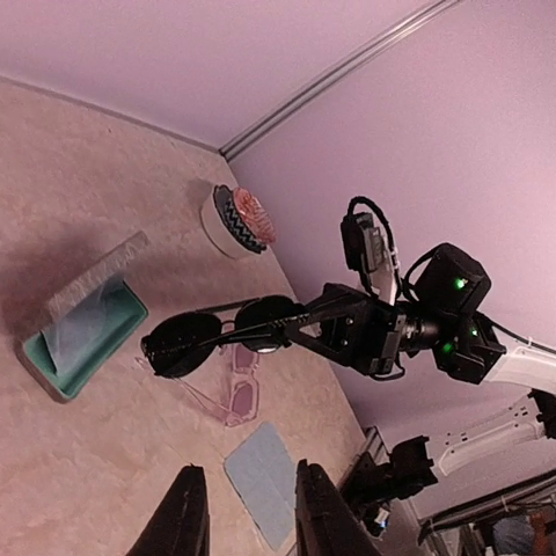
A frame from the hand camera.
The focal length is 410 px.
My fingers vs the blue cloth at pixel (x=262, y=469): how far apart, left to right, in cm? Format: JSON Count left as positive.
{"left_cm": -2.0}
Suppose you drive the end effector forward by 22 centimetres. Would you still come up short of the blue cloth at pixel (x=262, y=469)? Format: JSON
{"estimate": true}
